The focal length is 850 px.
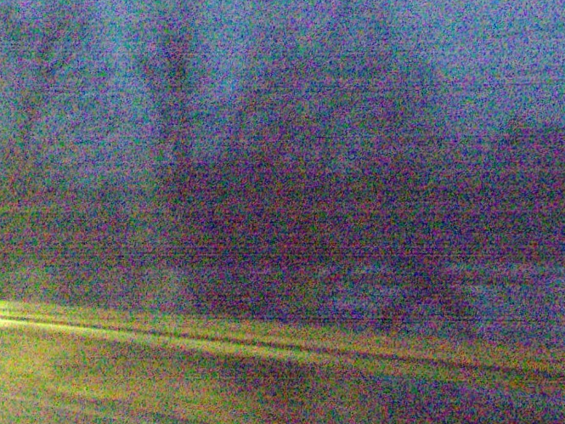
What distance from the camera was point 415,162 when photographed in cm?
3377

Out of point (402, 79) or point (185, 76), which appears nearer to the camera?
point (402, 79)

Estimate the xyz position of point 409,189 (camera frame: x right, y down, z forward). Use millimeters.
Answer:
(4273, -779, 29728)

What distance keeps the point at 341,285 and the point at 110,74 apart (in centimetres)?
1544

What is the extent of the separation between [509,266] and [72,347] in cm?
2577

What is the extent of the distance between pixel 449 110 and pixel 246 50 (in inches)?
596

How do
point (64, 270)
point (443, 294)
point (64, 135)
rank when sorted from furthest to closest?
point (64, 270), point (64, 135), point (443, 294)

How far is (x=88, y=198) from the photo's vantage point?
148 ft

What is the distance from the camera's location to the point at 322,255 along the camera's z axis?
32.6 m

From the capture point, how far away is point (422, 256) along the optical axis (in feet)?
139

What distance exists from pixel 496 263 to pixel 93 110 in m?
22.0

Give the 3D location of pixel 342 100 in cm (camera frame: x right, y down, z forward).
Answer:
(220, -406, 3231)

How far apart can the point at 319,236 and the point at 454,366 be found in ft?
32.5

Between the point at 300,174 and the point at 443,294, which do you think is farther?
the point at 443,294

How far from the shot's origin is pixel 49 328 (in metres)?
8.26

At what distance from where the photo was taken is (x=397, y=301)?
44.7 metres

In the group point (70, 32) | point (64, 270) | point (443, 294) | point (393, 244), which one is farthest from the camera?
point (64, 270)

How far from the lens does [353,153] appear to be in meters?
35.9

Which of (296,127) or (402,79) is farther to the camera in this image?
(296,127)

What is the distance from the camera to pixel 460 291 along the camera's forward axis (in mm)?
40938

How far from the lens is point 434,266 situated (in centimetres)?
4261

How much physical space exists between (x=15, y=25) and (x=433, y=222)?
3224 cm

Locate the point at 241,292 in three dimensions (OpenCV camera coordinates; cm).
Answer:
(-203, 377, 4075)
